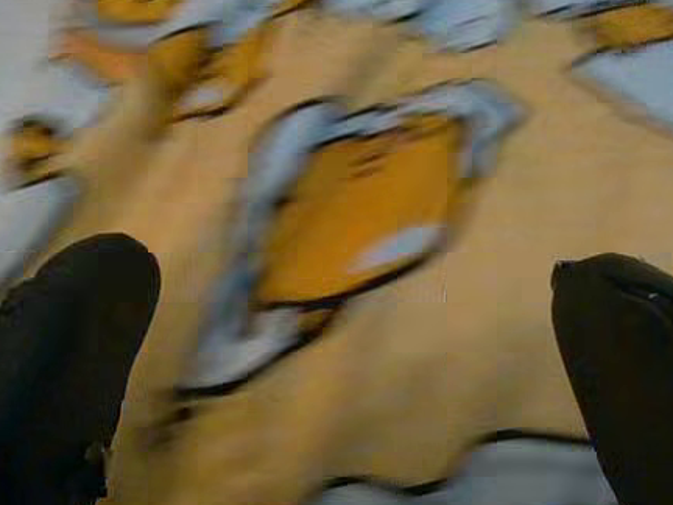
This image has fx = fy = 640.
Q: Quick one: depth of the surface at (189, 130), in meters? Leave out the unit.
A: 0.368
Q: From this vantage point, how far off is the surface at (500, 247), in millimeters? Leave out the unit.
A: 303
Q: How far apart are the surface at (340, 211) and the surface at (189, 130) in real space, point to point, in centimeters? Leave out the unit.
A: 10.8
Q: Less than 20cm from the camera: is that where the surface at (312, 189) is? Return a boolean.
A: False
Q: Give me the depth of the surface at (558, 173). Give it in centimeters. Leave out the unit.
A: 32.2
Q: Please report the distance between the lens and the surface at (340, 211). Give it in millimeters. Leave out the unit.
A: 331
